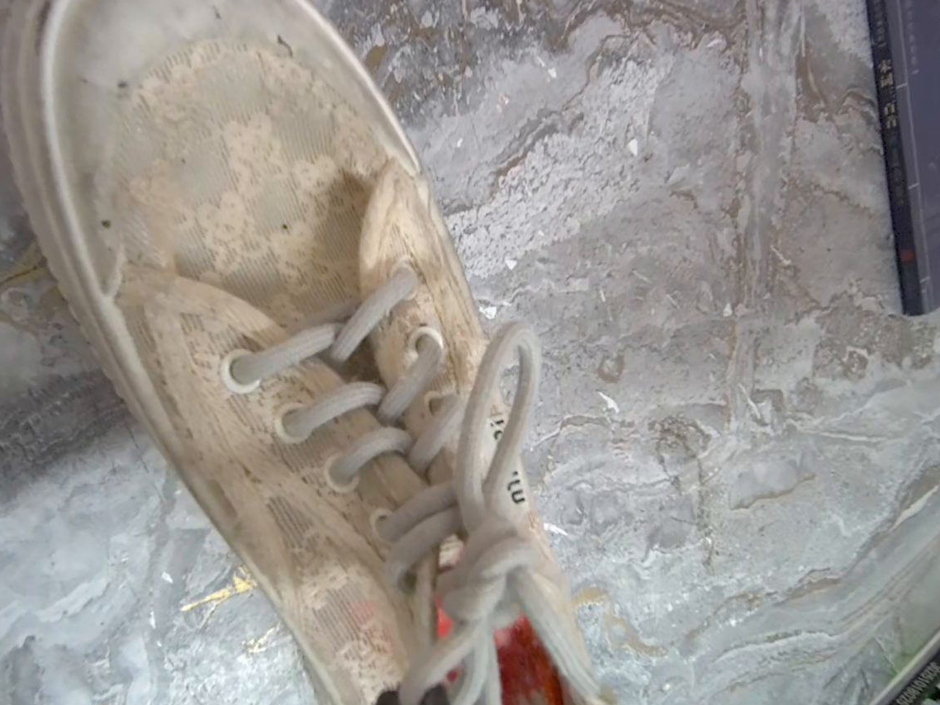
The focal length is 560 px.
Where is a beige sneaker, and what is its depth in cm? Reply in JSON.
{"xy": [240, 230], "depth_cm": 13.2}
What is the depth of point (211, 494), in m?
0.124
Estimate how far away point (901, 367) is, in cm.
31.9
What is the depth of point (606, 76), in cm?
21.9
